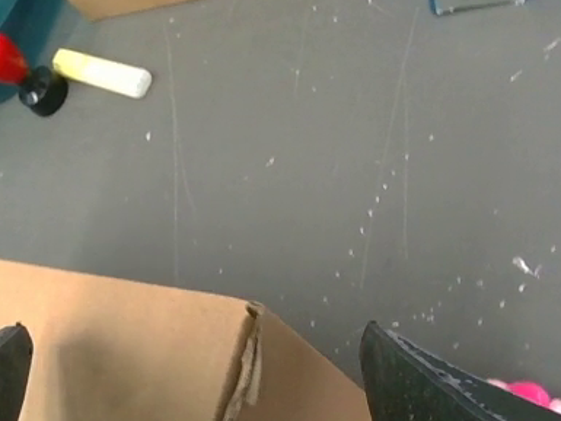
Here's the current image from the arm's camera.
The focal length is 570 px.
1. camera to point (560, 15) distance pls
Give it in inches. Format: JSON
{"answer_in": 13.0}
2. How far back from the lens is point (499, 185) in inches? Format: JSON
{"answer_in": 12.0}
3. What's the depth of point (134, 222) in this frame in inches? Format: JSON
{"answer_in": 15.9}
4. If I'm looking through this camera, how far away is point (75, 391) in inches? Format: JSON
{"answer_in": 5.4}
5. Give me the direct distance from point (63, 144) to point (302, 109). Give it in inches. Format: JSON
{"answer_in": 8.7}
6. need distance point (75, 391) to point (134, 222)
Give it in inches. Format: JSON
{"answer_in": 10.7}
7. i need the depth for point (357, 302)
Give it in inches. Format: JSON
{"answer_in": 12.2}
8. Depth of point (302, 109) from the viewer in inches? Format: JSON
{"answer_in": 14.9}
